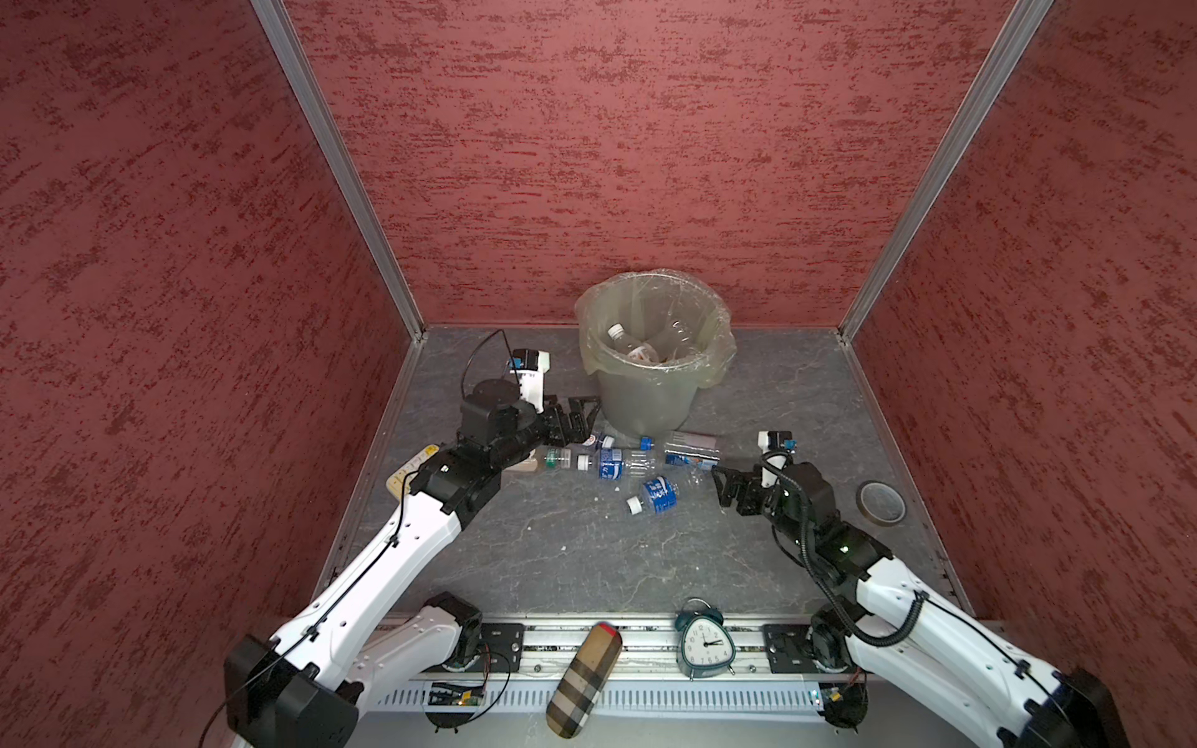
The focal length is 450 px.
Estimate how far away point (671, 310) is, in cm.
99.5
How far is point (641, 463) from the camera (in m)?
0.918
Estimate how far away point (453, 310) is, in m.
1.238
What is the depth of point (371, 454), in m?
1.056
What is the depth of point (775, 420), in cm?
106.2
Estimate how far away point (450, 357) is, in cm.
117.6
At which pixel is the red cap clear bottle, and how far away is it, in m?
(676, 339), 0.965 m
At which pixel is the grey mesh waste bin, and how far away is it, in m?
(651, 341), 1.030 m
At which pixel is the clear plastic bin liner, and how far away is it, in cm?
(652, 318), 101.4 cm
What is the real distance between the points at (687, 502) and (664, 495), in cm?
7.6
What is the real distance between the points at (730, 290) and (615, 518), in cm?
64.2
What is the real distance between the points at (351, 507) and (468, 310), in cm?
55.7
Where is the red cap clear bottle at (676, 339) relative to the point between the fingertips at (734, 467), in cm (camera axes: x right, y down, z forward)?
-8.9, -24.7, 13.0
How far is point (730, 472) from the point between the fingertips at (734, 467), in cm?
10.2
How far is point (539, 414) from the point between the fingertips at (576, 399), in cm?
10.8
